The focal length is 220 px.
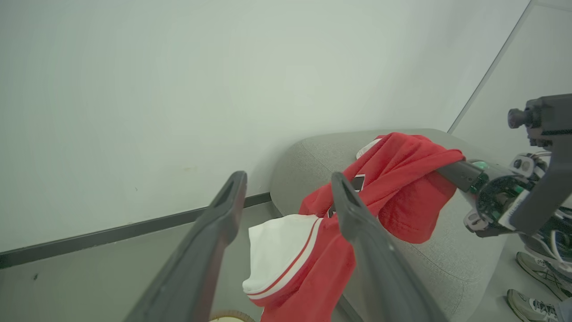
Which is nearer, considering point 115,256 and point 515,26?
point 115,256

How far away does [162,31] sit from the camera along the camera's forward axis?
37.2cm

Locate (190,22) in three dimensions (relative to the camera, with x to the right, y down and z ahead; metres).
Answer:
(-0.173, -0.243, 0.386)

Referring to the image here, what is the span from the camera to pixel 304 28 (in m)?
0.514

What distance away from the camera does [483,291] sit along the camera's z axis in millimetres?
393

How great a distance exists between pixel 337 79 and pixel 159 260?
0.718 meters

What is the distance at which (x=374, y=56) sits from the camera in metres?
0.699

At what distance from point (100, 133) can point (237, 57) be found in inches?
12.30

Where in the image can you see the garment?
(401, 183)

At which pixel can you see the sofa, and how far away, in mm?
[313,156], 589 mm

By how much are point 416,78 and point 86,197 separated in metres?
1.185

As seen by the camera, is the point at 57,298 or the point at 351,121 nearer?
the point at 57,298

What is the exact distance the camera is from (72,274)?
47.1cm

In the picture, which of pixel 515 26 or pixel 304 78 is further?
pixel 515 26

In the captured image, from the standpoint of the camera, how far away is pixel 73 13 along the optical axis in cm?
29.7

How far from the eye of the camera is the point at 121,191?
51.1cm

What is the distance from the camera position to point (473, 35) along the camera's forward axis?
0.953 metres

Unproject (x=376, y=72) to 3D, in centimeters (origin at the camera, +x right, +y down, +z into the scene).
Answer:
(31.7, -29.2, 75.2)

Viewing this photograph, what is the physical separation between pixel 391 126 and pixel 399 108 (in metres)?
0.101
